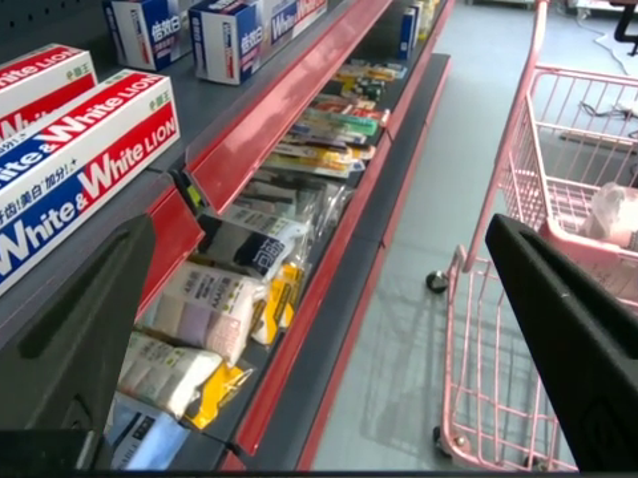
Q: From where this photo was taken, how far away is point (25, 193)?
A: 19.6 cm
Q: How far does the camera sit from the toothpaste boxes seen at (12, 173)?
A: 19.5 cm
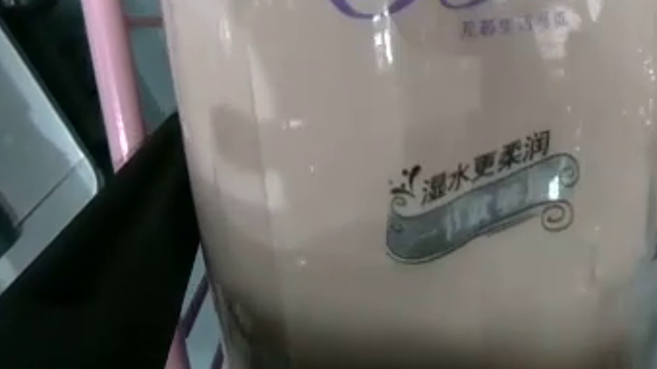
Q: From where this photo was taken, how far away is point (28, 333)?
A: 8.0 cm
Q: How far does the camera sit from point (37, 196)?
A: 64.9 cm
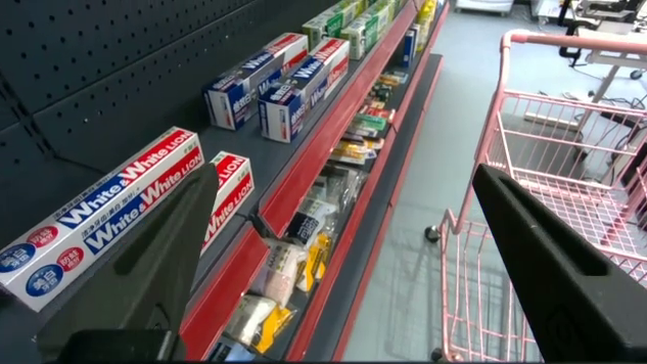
Q: From where this photo was taken, how far away is the toothpaste boxes seen at (130, 208)?
A: 33.1 cm
Q: How far does the camera sit from point (81, 316)?
A: 6.8 cm
